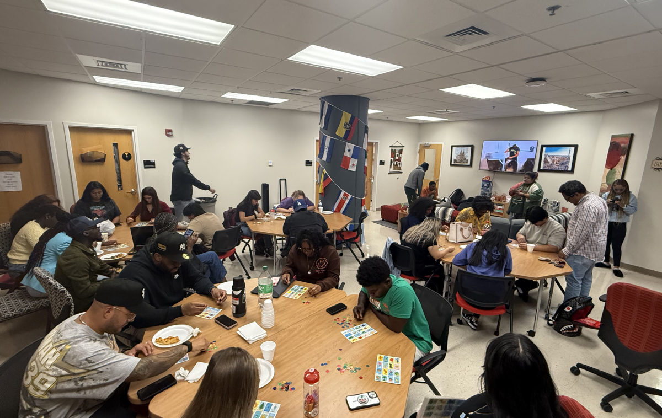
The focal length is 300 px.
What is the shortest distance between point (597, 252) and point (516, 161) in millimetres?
5428

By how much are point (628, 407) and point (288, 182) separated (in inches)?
294

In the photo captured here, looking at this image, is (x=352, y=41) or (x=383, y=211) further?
(x=383, y=211)

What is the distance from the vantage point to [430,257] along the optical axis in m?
3.88

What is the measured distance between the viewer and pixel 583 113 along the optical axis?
6.83 metres

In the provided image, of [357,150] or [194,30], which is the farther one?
[357,150]

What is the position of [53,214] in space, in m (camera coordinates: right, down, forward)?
(-3.19, 0.06, 3.41)

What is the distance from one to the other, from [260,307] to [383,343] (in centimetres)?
101

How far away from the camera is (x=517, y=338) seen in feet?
4.12

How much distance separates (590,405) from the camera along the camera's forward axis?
98.9 inches

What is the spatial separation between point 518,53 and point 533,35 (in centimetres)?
52

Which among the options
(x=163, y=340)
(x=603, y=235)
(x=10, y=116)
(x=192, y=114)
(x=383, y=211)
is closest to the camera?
(x=163, y=340)

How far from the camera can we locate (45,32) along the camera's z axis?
285cm

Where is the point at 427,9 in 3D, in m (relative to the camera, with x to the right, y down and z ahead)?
(0.70, -1.46, 2.17)

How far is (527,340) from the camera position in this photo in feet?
4.18

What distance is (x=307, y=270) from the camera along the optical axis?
3072 millimetres

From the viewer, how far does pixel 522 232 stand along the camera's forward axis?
4.39 meters

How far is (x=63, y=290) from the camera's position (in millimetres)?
2404

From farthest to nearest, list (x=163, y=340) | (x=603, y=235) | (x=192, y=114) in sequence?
(x=192, y=114)
(x=603, y=235)
(x=163, y=340)

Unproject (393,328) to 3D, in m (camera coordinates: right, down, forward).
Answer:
(0.44, 0.83, 2.06)

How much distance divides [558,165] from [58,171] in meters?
10.7

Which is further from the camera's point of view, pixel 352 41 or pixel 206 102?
pixel 206 102

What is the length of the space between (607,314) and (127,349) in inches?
151
